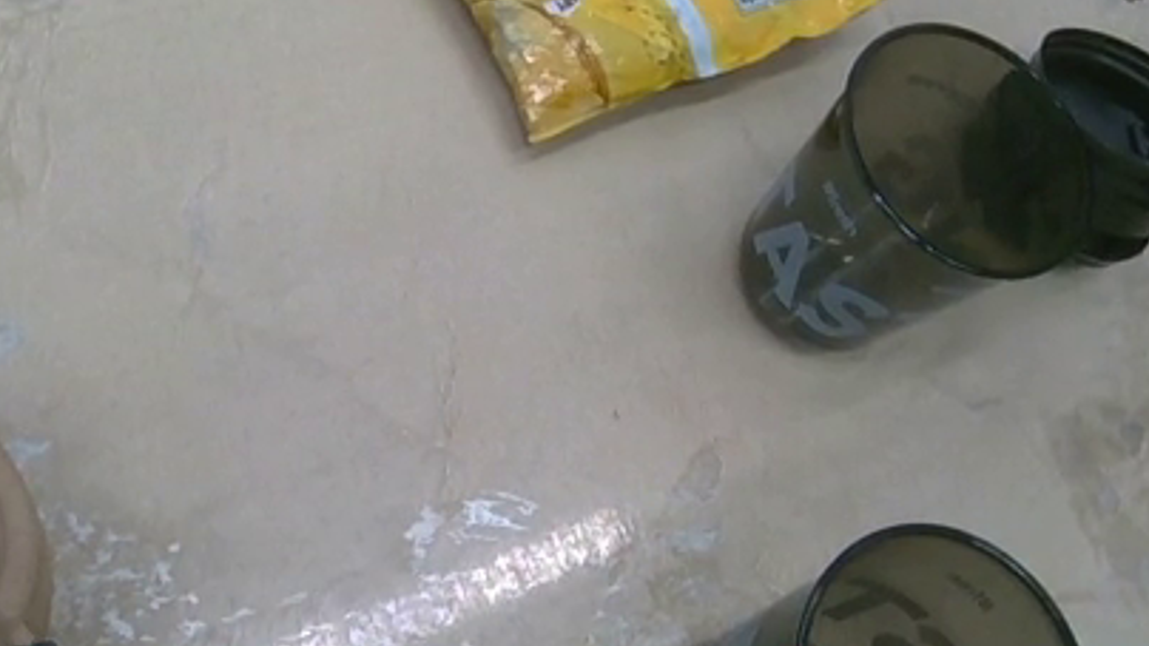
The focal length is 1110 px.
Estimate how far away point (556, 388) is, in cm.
38.4
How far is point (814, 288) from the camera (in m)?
0.372
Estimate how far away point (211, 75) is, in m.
0.383
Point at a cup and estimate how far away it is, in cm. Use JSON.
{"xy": [942, 183], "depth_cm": 36.5}
